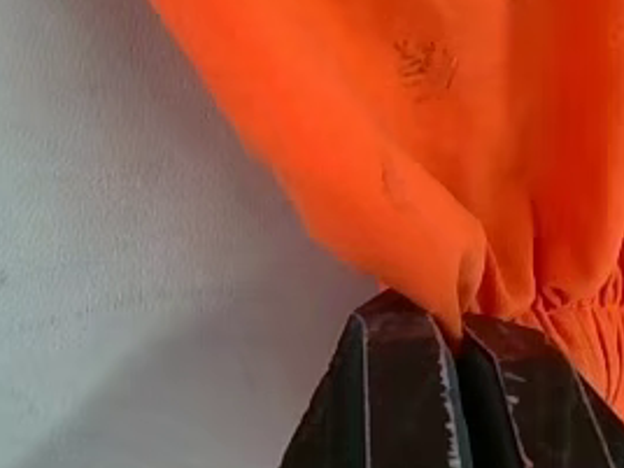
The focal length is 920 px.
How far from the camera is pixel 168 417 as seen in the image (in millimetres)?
100

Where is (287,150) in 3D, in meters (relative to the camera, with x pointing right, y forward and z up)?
(-0.002, 0.080, 0.007)

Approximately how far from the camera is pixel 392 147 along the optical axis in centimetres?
8.4

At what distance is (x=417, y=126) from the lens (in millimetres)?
93

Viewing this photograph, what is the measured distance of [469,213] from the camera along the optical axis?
89 mm

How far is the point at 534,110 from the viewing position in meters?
0.099

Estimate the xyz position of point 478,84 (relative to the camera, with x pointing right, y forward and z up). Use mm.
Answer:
(17, 96, 16)

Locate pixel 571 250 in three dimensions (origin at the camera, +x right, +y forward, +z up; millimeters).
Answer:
(29, 100, -2)

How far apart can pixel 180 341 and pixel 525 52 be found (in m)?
0.048

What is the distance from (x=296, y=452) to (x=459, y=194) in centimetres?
3.7

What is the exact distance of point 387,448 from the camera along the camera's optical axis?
6.6cm

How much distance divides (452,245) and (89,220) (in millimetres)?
35

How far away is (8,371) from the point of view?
89 millimetres

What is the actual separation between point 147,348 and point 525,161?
4.5cm

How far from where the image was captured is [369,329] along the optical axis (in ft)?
0.251

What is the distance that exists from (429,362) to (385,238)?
1.3 centimetres

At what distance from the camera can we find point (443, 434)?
67mm
